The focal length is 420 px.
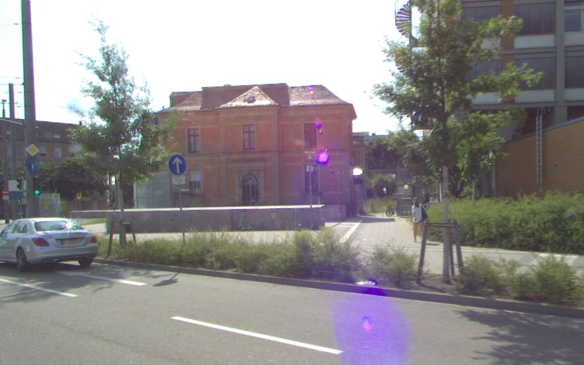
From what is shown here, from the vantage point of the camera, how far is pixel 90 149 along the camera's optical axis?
594 inches

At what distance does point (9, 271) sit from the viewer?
12.4 m

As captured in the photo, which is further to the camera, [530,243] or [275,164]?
[275,164]

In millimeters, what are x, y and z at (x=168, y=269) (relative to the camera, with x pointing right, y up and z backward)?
(-3287, -2268, -11721)

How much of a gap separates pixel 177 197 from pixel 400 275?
31.5m

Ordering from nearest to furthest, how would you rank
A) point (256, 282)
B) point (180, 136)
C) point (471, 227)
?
1. point (256, 282)
2. point (471, 227)
3. point (180, 136)

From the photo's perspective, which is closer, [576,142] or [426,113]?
[426,113]

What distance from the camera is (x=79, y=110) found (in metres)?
15.1

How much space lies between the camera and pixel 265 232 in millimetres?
22865

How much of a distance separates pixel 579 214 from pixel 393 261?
6465mm

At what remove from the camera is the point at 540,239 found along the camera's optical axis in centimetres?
1120

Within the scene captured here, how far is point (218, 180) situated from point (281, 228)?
869 inches

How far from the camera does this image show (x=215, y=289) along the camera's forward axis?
8.57 meters

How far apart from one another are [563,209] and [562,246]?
1.38 meters

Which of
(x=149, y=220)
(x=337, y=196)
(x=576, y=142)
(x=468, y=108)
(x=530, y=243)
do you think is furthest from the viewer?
(x=337, y=196)

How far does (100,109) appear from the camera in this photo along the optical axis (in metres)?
15.5

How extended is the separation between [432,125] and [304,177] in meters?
35.1

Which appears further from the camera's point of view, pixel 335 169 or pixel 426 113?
pixel 335 169

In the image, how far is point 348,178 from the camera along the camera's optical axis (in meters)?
42.1

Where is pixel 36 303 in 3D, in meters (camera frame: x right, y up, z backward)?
(-4.39, -2.02, -7.75)

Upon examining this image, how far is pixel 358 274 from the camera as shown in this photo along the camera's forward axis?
844 centimetres

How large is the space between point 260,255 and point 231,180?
34.3m

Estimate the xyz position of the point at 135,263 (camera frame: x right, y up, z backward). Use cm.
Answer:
(-454, -230, -1287)
